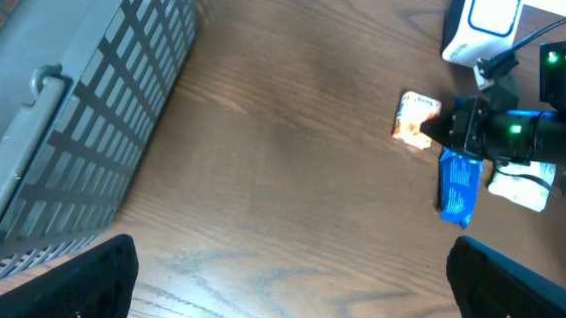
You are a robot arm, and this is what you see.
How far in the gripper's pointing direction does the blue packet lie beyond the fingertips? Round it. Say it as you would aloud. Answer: Thirty-three centimetres
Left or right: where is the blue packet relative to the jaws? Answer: Right
